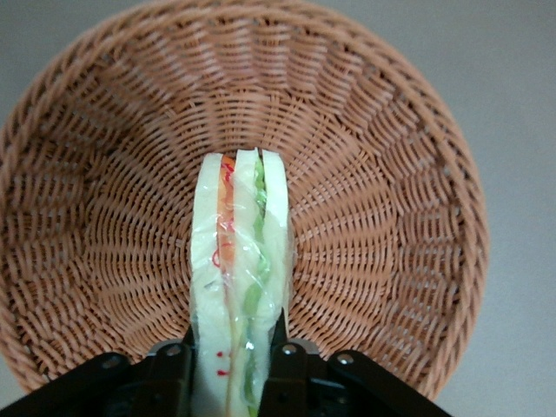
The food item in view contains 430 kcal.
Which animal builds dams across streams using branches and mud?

Beavers build dams across streams using branches and mud.

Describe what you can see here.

A black gripper holds a sandwich in clear wrapping over a round, brown woven basket on a plain grey surface.

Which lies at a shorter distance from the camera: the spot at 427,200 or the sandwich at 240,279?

the sandwich at 240,279

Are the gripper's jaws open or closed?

The jaws are closed around an item they are holding.

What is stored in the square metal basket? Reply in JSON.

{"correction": "The basket is round and woven, not square and metal.", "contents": "a wrapped sandwich, seen in or above the basket"}

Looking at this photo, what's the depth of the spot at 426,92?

approximately 18.2 cm

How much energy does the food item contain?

430 kcal

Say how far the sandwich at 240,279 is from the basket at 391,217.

approximately 12.6 cm

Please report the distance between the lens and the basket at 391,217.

approximately 22.9 cm

